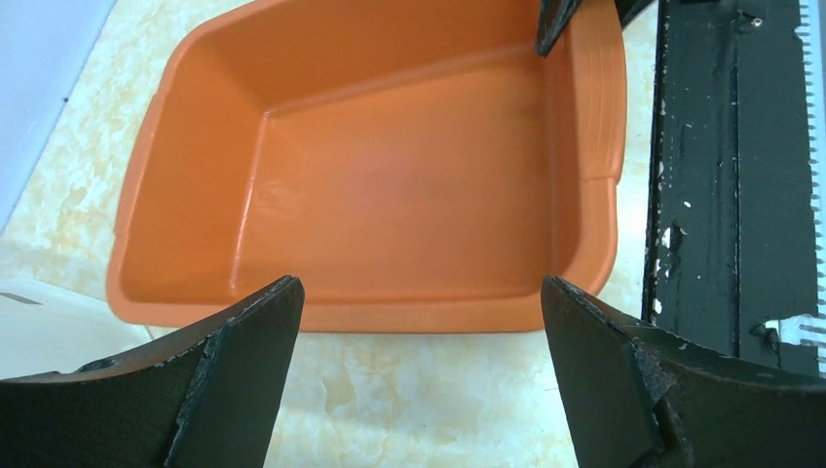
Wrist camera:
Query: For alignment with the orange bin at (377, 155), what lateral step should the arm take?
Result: 4.1 centimetres to the left.
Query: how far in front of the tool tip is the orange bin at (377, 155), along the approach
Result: About 23.1 centimetres.
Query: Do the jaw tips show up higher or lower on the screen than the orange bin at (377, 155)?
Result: Lower.
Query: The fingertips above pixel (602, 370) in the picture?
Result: Yes.
